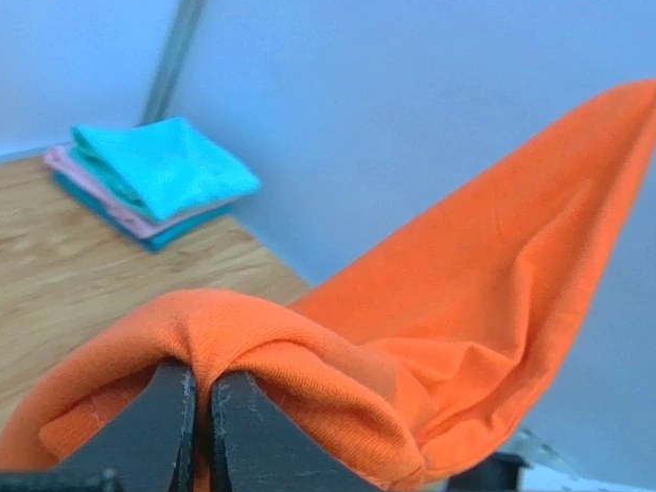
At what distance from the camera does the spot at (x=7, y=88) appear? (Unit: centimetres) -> 87.2
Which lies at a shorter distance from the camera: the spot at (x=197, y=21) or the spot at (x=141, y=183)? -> spot at (x=141, y=183)
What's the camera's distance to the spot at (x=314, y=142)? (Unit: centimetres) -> 101.8
